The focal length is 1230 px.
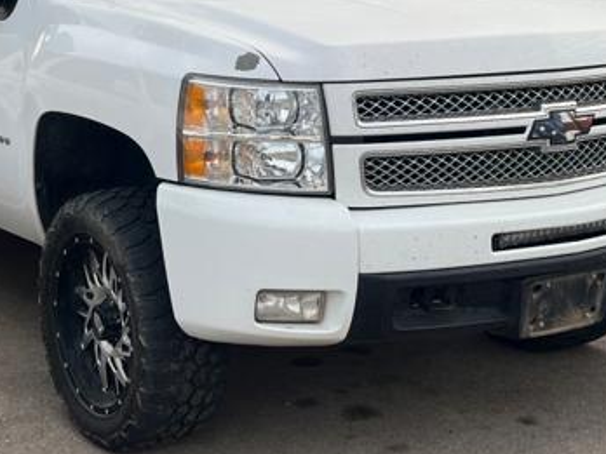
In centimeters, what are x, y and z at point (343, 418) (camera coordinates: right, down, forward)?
(14, 67, 433)

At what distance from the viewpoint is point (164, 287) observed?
11.9 ft

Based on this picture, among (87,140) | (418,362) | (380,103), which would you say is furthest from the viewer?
(418,362)

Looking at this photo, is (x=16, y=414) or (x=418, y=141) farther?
(x=16, y=414)

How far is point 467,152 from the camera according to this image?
3542mm

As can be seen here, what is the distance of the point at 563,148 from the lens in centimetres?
372

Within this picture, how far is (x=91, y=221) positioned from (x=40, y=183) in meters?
0.56

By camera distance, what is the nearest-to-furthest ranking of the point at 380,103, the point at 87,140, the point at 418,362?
the point at 380,103 < the point at 87,140 < the point at 418,362

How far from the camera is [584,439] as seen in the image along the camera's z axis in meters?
4.21

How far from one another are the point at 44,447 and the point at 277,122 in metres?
1.42

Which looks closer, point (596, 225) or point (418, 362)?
point (596, 225)

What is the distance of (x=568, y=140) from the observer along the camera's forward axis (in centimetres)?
369

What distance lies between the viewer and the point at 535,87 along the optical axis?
12.0 feet

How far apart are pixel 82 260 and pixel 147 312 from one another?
505mm

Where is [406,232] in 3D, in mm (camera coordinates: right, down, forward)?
(283, 14, 3401)

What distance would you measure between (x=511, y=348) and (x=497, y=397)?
58cm

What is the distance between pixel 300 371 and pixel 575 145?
5.06ft

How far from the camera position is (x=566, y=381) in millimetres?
4745

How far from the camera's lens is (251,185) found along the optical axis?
134 inches

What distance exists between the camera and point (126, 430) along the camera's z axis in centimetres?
380

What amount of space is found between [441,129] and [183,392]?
110 cm

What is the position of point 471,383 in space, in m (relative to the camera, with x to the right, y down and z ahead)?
(0.63, 0.59, 4.69)
